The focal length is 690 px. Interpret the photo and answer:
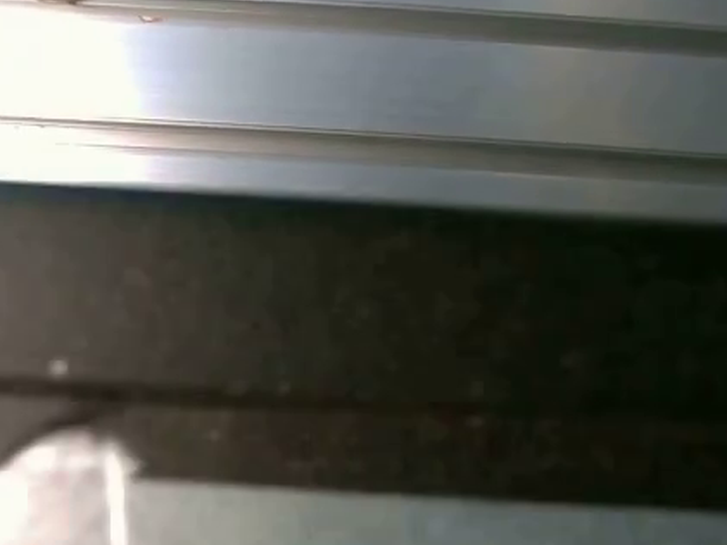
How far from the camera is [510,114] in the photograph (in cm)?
21.3

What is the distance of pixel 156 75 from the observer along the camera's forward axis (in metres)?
0.217

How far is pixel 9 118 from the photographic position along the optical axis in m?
0.219

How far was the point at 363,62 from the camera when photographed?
8.47 inches

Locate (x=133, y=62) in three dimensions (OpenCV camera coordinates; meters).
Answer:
(-0.071, -0.065, 0.217)

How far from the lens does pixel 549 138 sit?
0.213 meters

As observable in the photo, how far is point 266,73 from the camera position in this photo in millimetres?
216

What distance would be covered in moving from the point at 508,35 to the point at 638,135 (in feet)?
0.168

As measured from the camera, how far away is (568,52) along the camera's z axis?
213 millimetres

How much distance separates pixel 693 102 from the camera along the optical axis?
0.691 ft

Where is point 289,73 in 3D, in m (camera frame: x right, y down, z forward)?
(-0.023, -0.062, 0.216)

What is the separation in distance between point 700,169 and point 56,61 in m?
0.205

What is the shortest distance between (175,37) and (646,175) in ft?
0.506

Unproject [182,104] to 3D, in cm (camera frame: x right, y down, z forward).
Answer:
(-5.6, -5.2, 21.7)

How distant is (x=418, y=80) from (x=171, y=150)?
80 millimetres

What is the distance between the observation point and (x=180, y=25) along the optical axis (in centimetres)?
21.7

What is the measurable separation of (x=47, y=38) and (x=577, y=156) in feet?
0.556

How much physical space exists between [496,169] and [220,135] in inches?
3.45
